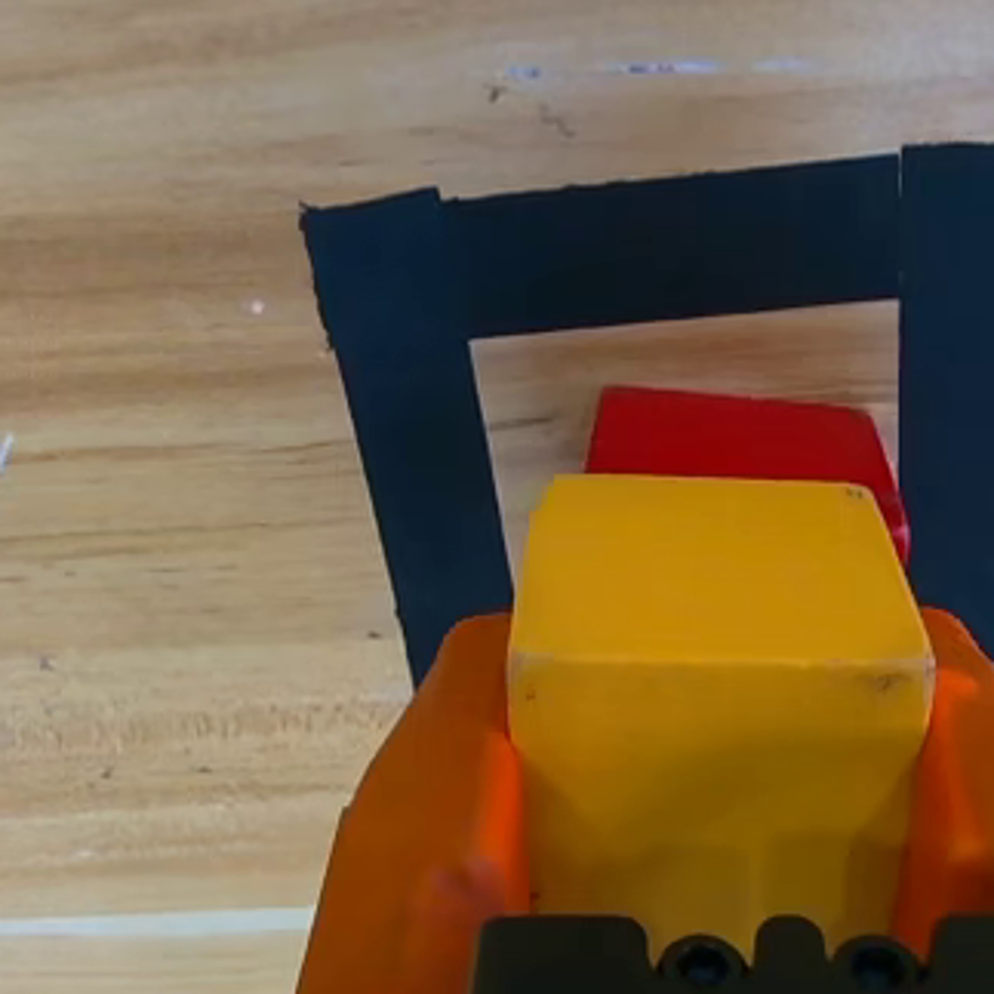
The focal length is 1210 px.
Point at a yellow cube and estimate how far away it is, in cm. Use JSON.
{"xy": [718, 644], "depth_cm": 11.5}
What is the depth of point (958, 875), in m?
0.10
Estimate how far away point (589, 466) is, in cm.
17.1
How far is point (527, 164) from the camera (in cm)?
16.3
